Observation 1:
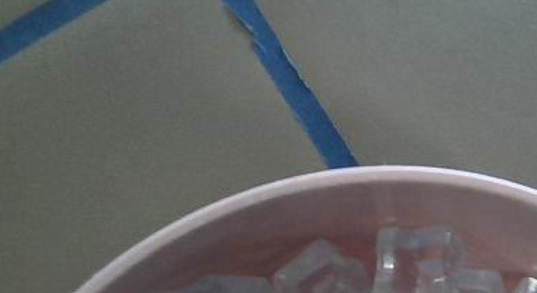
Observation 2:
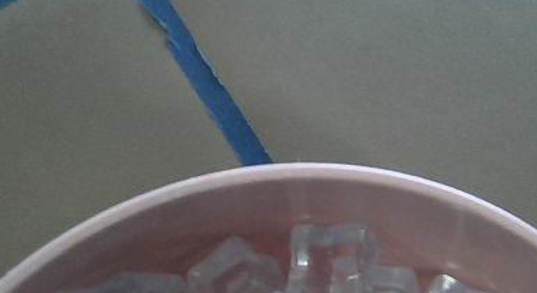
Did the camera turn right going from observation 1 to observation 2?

Yes.

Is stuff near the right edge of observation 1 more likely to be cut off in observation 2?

No.

